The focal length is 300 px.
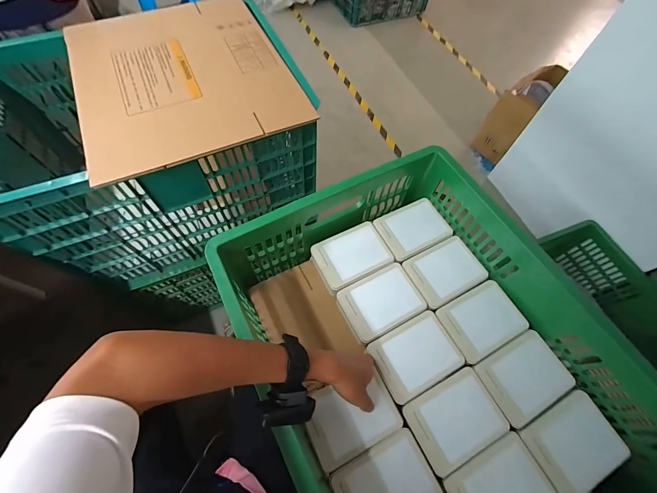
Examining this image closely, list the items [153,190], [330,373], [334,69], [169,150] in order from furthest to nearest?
[334,69]
[153,190]
[169,150]
[330,373]

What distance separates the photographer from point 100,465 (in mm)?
209

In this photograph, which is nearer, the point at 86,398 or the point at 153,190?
the point at 86,398

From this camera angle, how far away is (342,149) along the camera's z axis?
1.688 meters

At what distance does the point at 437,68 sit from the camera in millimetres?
1874

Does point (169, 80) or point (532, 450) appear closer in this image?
point (532, 450)

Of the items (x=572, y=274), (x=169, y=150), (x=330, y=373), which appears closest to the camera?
(x=330, y=373)

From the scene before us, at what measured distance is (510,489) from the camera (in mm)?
438

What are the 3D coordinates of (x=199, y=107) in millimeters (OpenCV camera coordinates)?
(-247, -267, 572)

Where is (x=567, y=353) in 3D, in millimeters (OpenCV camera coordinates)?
(396, 178, 494)

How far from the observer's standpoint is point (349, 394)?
0.397 metres

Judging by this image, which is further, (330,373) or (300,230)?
(300,230)

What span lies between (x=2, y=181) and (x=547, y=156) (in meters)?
1.514

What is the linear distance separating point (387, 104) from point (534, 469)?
1.890m

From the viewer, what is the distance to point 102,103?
1.828 ft

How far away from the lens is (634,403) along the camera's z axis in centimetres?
43.7

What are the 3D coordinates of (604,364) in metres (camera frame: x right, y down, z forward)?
(0.409, 0.176, 0.442)

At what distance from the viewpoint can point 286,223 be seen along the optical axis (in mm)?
520

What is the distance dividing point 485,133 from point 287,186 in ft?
3.764

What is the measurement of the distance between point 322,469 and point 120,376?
1.051 ft

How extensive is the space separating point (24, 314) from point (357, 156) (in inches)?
61.73

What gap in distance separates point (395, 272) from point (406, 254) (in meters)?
0.043

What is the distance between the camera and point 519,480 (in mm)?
438
